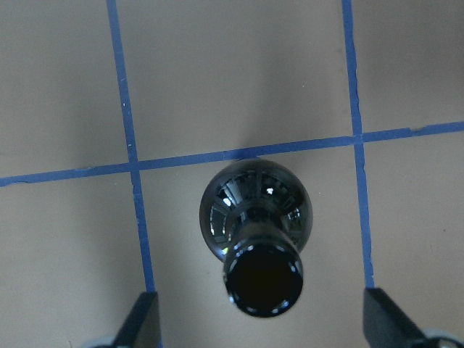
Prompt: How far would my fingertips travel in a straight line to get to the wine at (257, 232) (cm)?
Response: I estimate 5.2 cm.

